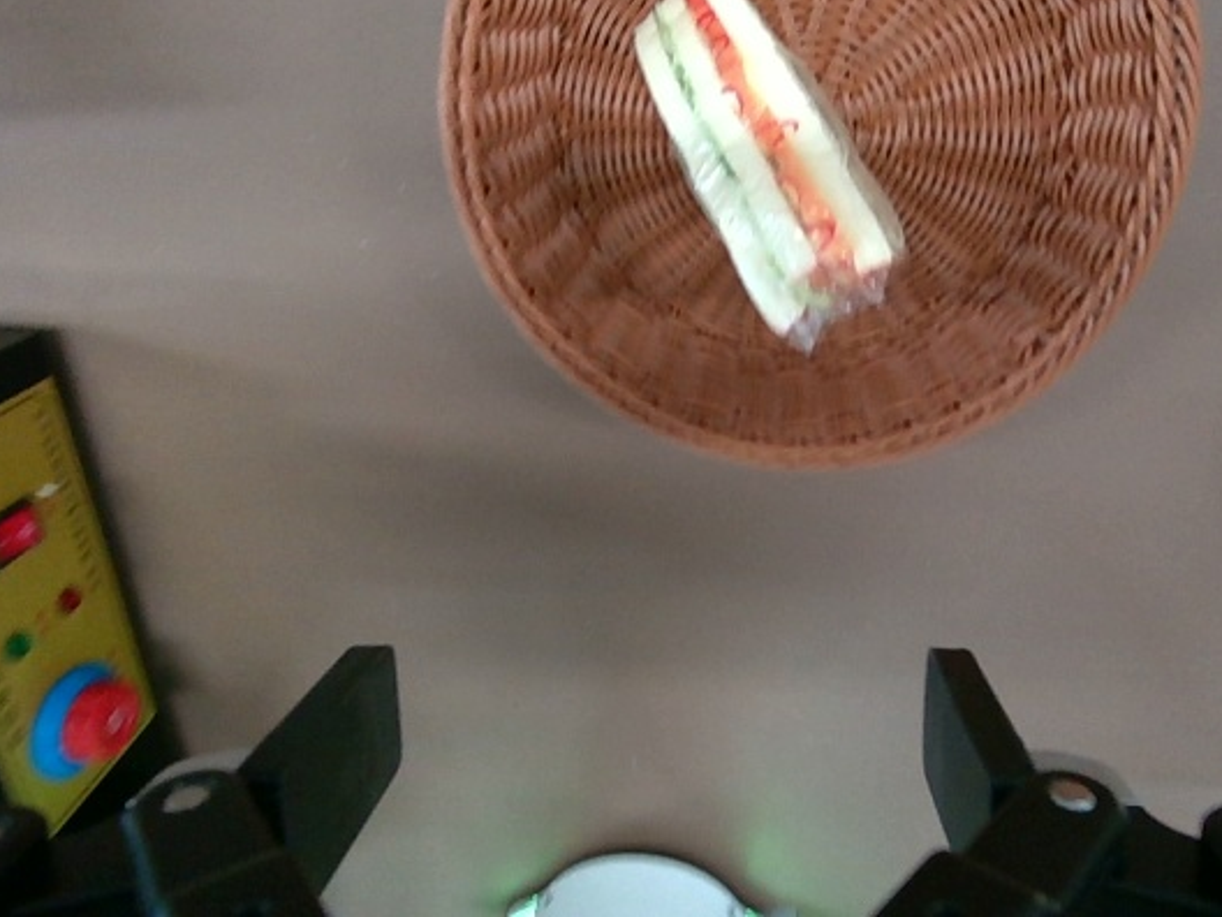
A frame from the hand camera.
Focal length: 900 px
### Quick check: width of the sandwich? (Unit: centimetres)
5.6

